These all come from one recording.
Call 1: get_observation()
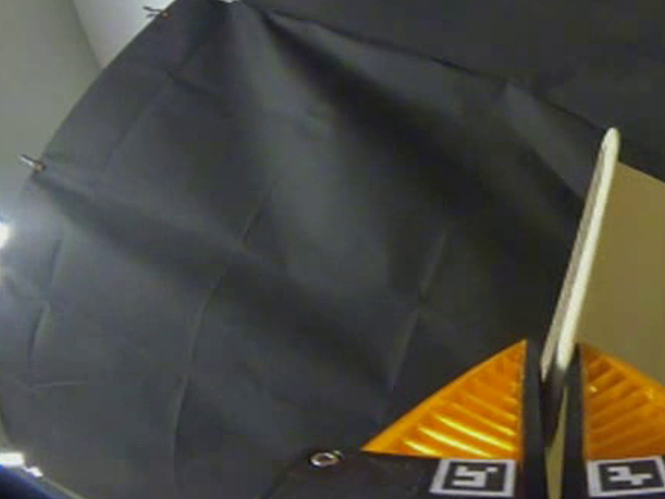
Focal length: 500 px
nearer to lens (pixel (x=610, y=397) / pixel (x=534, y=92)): pixel (x=610, y=397)
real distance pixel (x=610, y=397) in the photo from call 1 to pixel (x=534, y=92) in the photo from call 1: 36.2 inches
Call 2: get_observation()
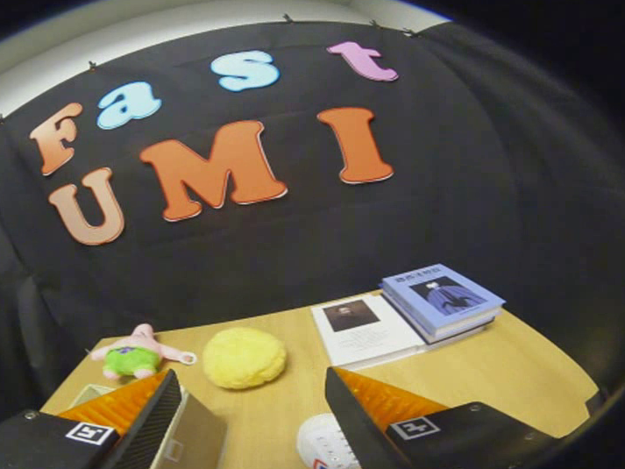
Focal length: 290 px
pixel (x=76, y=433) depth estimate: 1.7 inches
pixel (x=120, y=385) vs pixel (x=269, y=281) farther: pixel (x=269, y=281)
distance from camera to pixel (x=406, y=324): 21.2 inches
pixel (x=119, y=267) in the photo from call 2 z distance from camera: 29.2 inches
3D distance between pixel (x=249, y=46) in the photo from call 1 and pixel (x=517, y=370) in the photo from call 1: 38.2 inches
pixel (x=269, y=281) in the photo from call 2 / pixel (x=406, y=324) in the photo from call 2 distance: 16.9 inches
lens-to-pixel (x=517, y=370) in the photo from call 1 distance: 4.8 inches
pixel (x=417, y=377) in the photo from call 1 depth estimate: 32.8 inches
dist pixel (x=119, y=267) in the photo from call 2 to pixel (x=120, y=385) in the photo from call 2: 17.7 inches
